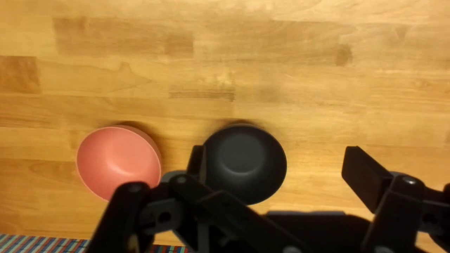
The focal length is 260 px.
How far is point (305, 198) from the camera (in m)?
0.576
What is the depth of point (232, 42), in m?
0.481
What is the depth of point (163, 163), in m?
0.573
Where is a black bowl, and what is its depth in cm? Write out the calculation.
Pixel: (246, 156)
Opposite edges: (203, 144), (283, 179)
Span in pixels = sqrt((283 - 203)^2 + (179 - 144)^2) = 87 px
True span ≈ 17.6 cm
Depth = focal length * true span / span in pixels = 260 * 17.6 / 87 = 52.6 cm
